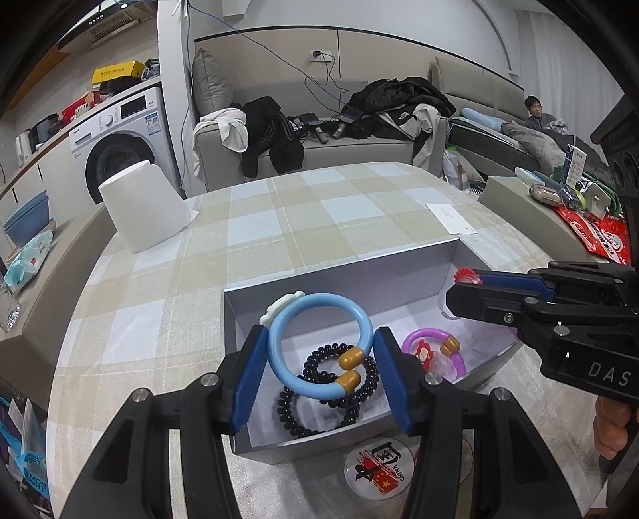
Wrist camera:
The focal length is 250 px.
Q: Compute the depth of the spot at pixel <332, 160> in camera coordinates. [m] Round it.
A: 1.07 m
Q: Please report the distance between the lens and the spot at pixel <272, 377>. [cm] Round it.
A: 16 cm
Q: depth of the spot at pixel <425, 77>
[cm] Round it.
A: 146 cm
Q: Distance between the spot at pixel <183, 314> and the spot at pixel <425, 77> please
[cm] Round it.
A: 235 cm
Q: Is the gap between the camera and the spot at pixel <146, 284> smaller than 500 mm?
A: yes
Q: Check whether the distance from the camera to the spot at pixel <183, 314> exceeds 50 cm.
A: no
